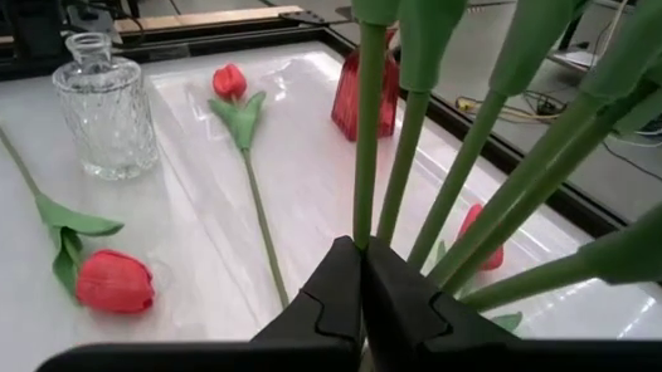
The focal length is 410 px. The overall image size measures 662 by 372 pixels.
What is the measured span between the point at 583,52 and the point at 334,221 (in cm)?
308.4

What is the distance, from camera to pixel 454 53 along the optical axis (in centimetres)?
290.7

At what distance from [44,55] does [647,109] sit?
1.812ft

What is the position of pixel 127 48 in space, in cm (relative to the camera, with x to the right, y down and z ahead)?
(-25.1, -17.0, 49.3)

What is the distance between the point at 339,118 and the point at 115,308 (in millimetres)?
274

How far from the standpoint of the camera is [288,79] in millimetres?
509

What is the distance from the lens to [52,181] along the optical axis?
32.6 centimetres

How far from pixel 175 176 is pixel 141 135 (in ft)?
0.143

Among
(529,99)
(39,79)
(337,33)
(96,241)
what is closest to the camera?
(96,241)

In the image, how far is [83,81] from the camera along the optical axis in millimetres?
291

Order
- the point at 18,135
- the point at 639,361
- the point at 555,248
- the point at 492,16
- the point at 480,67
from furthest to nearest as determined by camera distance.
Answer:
the point at 492,16
the point at 480,67
the point at 18,135
the point at 555,248
the point at 639,361

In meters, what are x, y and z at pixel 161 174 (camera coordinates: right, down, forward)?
(-0.147, -0.010, 0.348)

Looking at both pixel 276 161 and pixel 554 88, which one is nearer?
pixel 276 161

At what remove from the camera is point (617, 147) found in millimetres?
2137

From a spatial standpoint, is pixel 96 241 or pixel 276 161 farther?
pixel 276 161

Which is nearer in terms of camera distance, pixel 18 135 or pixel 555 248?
pixel 555 248

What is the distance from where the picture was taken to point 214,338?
23.8 centimetres

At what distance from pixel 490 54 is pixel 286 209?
3.017 meters

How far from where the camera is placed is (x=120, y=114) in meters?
0.308

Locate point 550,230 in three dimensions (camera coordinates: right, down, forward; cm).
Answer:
(18.2, 3.7, 34.2)

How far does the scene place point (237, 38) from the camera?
55.9cm

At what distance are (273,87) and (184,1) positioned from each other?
3.230m

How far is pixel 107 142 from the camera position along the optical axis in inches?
12.35
